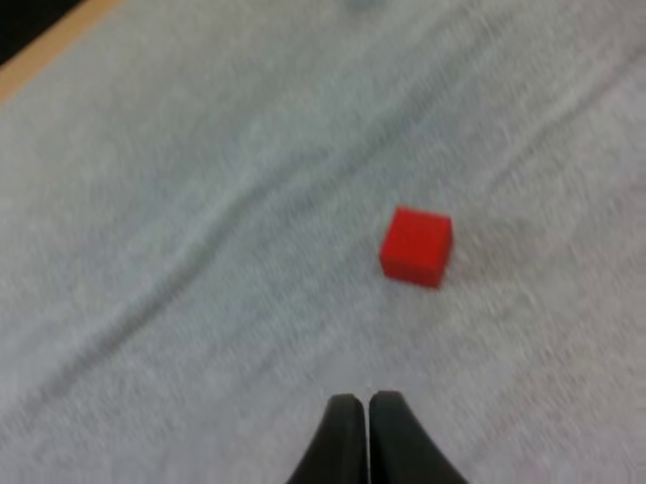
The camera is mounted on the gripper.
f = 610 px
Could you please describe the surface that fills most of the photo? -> Wrinkled light grey cloth
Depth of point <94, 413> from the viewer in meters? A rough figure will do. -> 0.44m
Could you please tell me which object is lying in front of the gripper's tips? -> A small red block
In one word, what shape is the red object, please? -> Cube
